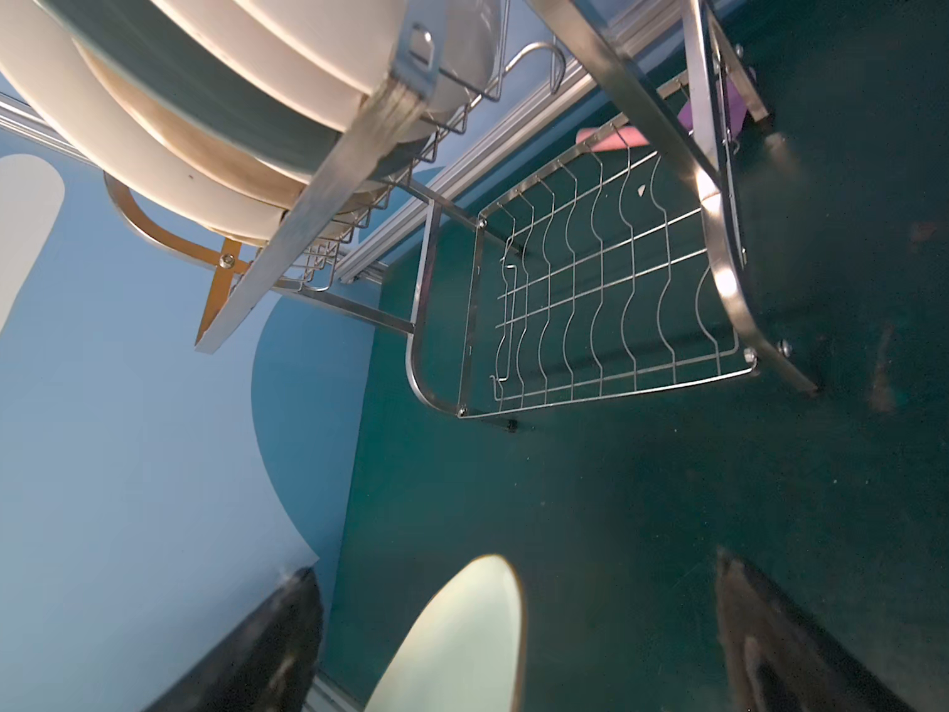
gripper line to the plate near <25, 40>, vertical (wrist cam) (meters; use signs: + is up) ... +0.11
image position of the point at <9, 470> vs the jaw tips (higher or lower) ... higher
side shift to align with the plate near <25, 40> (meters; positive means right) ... -0.17
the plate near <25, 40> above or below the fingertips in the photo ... above
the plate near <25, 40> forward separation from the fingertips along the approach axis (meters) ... 0.12
